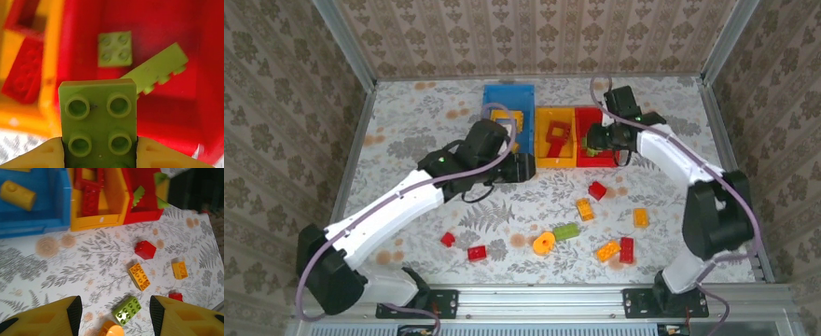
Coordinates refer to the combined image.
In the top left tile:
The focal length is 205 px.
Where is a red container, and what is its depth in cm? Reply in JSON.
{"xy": [221, 51], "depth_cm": 14.0}
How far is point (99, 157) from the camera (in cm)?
8.2
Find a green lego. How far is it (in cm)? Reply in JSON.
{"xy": [98, 104], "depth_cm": 8.0}
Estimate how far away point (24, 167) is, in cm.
6.9
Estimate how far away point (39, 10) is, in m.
0.234
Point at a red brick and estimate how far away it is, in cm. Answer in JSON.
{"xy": [25, 72], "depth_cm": 21.1}
